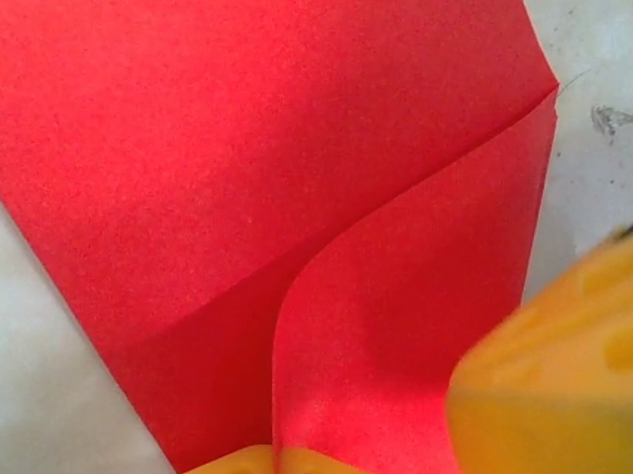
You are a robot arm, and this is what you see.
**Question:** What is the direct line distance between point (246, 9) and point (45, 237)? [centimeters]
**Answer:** around 5 centimeters

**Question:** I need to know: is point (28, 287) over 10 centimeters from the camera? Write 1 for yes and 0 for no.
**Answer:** 0

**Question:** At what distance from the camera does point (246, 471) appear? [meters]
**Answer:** around 0.08 meters

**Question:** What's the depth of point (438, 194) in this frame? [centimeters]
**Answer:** around 11 centimeters

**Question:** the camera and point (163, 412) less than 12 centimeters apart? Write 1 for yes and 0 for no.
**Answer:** 1

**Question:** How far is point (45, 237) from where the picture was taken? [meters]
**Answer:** around 0.08 meters

